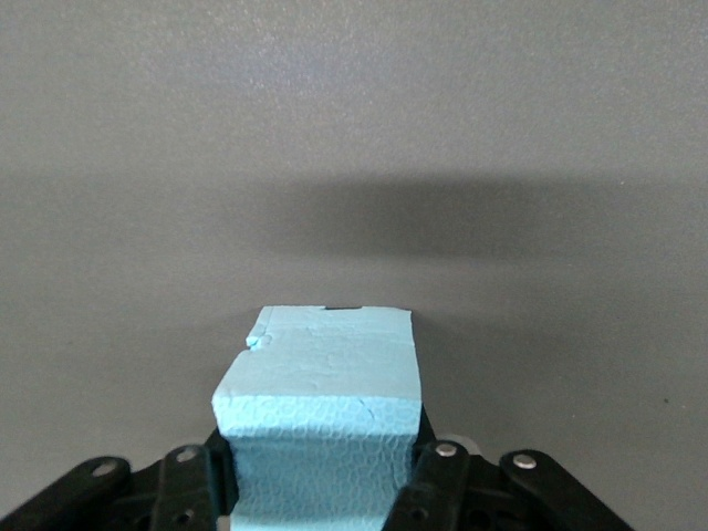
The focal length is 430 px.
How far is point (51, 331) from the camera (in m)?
0.17
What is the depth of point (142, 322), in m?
0.17
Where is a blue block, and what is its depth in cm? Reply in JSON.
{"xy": [315, 404], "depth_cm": 11.6}
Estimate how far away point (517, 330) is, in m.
0.17
